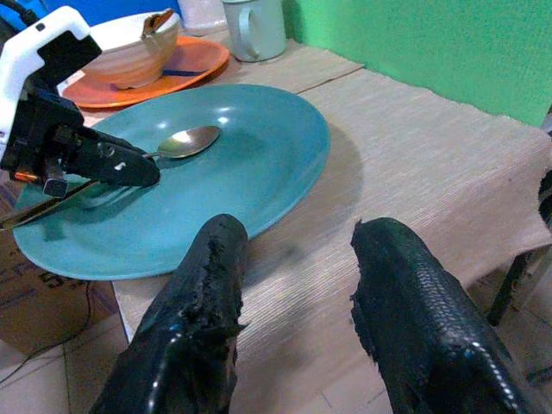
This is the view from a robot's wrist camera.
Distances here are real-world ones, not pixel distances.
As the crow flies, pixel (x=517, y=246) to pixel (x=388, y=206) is 14 centimeters.
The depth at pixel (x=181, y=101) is 33 centimeters.
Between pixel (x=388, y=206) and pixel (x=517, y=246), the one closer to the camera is pixel (x=388, y=206).
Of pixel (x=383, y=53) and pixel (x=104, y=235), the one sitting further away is pixel (x=383, y=53).
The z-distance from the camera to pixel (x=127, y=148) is 26 centimeters.
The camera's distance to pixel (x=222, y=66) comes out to 46 centimeters.
